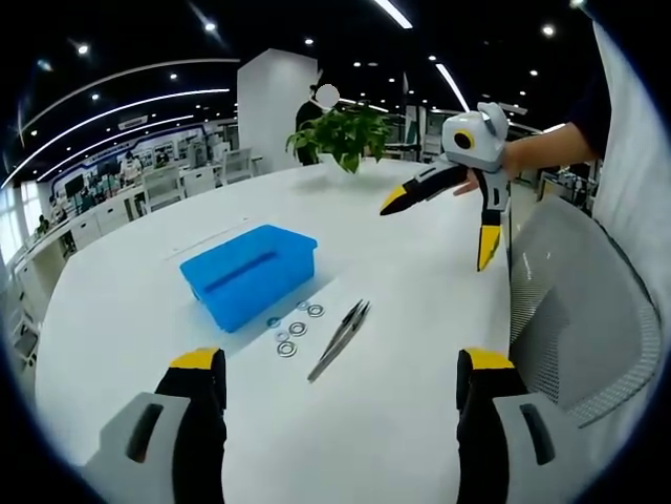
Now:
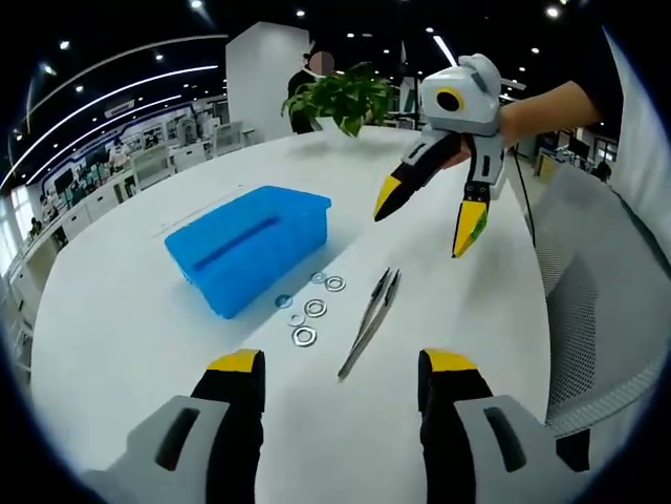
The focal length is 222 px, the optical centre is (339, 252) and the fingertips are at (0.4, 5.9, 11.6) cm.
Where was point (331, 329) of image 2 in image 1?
[308, 345]
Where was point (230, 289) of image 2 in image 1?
[233, 309]
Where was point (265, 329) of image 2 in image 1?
[257, 342]
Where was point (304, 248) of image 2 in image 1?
[294, 280]
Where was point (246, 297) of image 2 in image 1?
[246, 317]
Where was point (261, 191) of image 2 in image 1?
[262, 229]
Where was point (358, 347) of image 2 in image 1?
[326, 360]
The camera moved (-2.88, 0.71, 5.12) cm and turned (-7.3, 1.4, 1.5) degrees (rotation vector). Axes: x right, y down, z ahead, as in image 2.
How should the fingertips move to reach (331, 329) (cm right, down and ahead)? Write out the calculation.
Match in image 1: (308, 345)
Lens distortion: too large to triangulate
Estimated depth: about 17.1 cm
Right of the camera: about -0.6 cm
Down from the camera: about 6.1 cm
Offset = (right, down, depth) - fingertips = (-0.6, 6.1, 17.1) - (0.4, 5.9, 11.6) = (-1.0, 0.2, 5.5) cm
Between the fingers? no
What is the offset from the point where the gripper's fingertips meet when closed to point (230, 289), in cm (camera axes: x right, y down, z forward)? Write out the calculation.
Match in image 1: (233, 309)
Lens distortion: small
Corrected for the turn = (233, 309) rotated by (7.3, -1.4, -1.5) degrees = (230, 283)
Disparity in y = 283 - 289 = -6 px, too small to triangulate
Estimated depth: about 16.6 cm
Right of the camera: about -9.1 cm
Down from the camera: about 3.0 cm
Offset = (right, down, depth) - fingertips = (-9.1, 3.0, 16.6) - (0.4, 5.9, 11.6) = (-9.5, -2.9, 5.0) cm
Between the fingers? no
